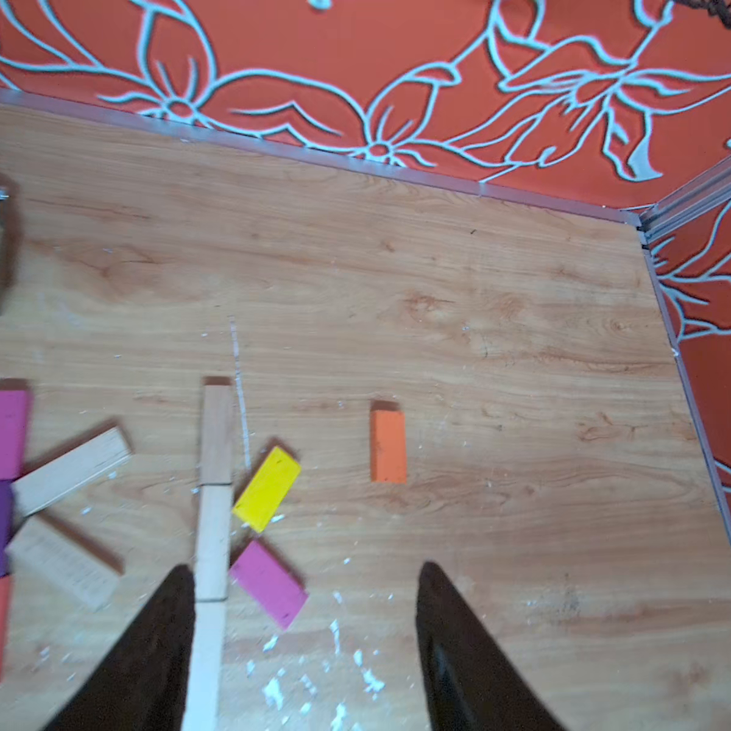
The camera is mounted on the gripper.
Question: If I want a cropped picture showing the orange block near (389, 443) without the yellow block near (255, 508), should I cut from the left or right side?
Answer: left

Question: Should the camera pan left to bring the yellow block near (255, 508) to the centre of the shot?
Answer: yes

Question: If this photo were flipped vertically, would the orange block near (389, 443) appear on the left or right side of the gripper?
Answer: right

